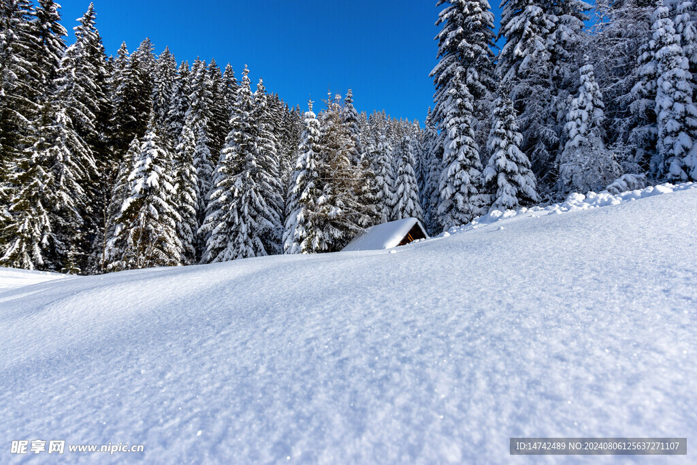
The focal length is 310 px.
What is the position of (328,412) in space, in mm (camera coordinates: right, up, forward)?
(-83, -744, 1285)

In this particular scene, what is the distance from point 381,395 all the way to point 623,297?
64.3 inches

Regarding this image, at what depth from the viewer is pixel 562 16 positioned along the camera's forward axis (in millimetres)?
16266

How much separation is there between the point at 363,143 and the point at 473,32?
42.0 ft

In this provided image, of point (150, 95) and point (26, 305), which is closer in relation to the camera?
point (26, 305)

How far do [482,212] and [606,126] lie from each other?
6963mm

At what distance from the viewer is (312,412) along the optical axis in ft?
4.25

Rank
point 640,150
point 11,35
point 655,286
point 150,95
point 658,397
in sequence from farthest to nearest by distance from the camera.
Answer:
point 150,95 > point 11,35 > point 640,150 > point 655,286 > point 658,397

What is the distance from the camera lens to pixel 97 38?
22.0 m

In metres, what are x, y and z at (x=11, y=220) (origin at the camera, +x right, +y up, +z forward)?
(-16.64, 0.61, 15.34)

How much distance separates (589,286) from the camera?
2.09 metres

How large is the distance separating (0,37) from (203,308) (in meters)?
23.9

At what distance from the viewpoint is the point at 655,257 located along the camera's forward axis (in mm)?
2420

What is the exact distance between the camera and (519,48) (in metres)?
16.4

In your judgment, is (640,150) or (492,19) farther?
(492,19)

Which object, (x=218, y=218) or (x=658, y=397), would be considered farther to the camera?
(x=218, y=218)

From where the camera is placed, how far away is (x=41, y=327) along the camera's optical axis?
2.88 meters

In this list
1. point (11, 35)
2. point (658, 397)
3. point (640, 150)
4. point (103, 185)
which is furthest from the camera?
point (103, 185)

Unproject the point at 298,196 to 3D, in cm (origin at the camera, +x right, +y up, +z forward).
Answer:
(-287, 207, 1780)

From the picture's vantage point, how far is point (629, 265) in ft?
7.78

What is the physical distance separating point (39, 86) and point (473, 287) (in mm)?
26466

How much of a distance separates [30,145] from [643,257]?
25.4 metres

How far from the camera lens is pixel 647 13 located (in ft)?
45.7
